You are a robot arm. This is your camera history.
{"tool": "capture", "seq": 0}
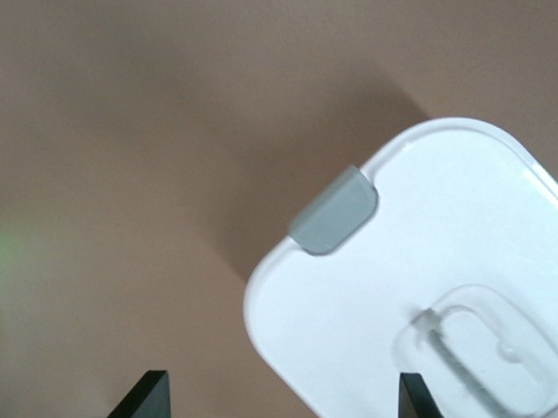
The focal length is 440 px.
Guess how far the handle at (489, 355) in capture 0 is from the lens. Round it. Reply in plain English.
I'd say 0.30 metres.
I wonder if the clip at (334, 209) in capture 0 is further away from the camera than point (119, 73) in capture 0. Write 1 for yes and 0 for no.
0
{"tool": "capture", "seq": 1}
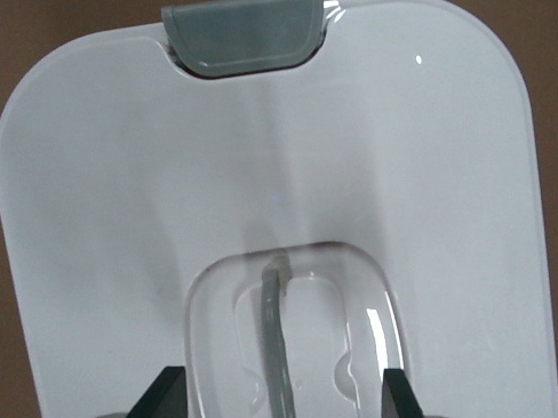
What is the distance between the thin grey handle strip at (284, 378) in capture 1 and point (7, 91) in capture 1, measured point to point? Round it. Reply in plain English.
approx 0.31 metres
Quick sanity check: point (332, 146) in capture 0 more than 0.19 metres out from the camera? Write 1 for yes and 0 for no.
1
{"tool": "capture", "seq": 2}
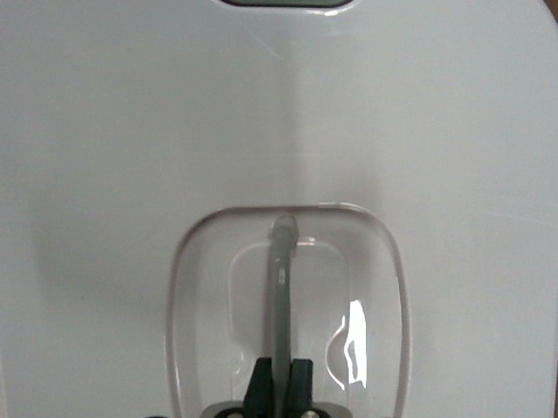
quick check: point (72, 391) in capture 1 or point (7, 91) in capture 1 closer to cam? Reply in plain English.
That would be point (72, 391) in capture 1.
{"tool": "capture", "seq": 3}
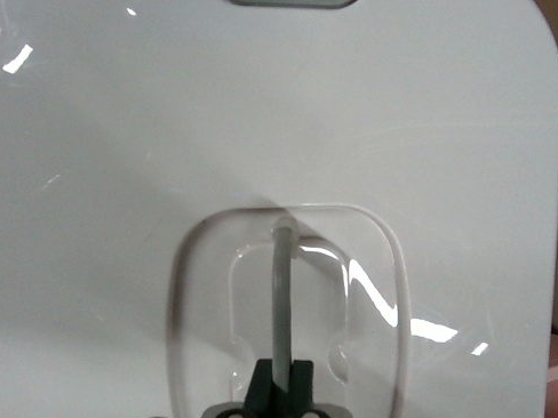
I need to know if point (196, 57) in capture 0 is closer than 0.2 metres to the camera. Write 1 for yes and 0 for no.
0
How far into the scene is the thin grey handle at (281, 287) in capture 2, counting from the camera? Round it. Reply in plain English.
0.17 metres.
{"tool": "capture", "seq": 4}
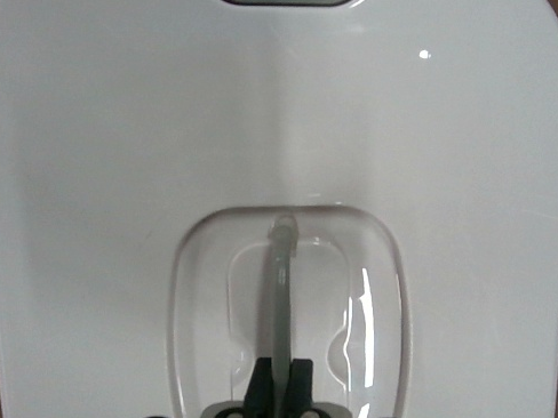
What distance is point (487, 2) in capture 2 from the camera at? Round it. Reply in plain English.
The camera is 0.16 metres from point (487, 2) in capture 2.
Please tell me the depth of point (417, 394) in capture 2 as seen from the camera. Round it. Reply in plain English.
The depth is 0.17 metres.
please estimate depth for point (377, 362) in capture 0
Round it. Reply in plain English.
It's 0.32 metres away.
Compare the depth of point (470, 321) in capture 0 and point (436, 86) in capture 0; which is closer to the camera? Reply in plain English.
Pretty sure it's point (470, 321) in capture 0.
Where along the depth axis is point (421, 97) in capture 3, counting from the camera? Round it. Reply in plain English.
0.17 metres, roughly.
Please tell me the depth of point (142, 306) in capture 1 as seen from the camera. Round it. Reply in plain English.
Depth: 0.20 metres.
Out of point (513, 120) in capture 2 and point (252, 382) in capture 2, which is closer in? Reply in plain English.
Point (252, 382) in capture 2 is nearer the lens.
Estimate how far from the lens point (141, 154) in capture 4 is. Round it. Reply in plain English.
Its depth is about 0.18 metres.
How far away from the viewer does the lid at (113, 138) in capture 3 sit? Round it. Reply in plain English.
Roughly 0.17 metres from the viewpoint.
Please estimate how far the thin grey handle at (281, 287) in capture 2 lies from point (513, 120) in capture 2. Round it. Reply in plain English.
0.11 metres
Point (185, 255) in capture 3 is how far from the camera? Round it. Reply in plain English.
I'd say 0.18 metres.
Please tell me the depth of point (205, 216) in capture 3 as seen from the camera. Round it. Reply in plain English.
The depth is 0.17 metres.
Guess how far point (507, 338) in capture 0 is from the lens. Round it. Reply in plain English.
Roughly 0.30 metres.
